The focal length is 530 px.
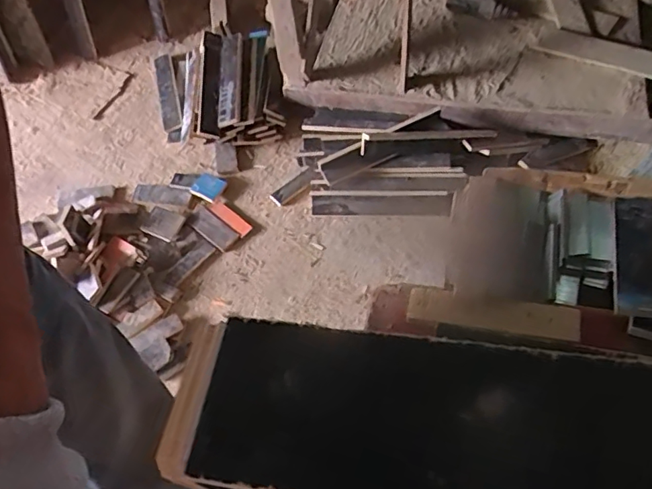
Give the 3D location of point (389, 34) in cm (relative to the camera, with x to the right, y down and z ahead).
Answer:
(21.6, -70.9, 178.2)

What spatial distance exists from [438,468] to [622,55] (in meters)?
1.610

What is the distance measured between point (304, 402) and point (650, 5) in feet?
6.088

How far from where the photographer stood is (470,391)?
0.187 m

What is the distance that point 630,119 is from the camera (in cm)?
144.7

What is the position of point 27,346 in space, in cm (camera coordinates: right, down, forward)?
(-17.4, 6.0, 31.3)

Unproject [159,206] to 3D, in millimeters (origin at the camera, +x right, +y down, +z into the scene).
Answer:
(-511, -116, 1635)

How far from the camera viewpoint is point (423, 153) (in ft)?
4.956

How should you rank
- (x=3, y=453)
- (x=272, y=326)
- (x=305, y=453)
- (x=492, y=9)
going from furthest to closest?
1. (x=492, y=9)
2. (x=3, y=453)
3. (x=272, y=326)
4. (x=305, y=453)

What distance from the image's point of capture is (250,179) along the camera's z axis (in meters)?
1.691

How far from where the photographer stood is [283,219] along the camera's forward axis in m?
1.572

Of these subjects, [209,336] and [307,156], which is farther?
[307,156]

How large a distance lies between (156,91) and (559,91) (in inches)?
53.00

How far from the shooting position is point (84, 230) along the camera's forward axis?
159.7 centimetres

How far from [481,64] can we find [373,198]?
584 millimetres

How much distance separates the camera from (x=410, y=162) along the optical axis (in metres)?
1.519

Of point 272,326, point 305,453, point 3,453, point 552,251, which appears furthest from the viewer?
point 552,251

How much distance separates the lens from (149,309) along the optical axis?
1.424m

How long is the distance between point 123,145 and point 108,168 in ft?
0.365

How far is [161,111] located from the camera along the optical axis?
1.848 m

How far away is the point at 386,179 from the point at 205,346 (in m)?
1.346

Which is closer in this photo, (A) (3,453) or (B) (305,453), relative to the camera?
(B) (305,453)

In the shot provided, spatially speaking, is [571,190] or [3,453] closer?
[3,453]
